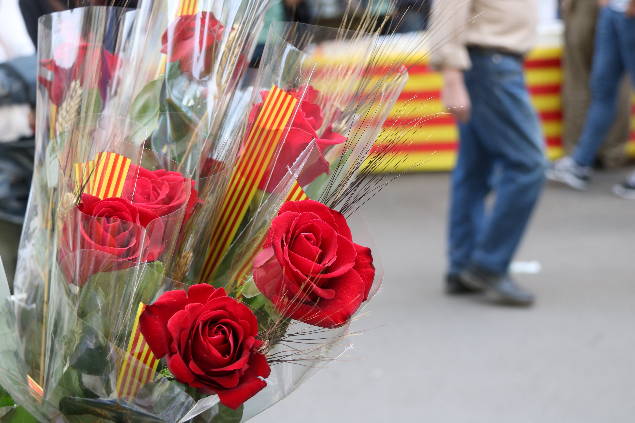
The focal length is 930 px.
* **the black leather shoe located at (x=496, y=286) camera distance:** 351 cm
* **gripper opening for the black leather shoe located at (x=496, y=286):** 10 cm
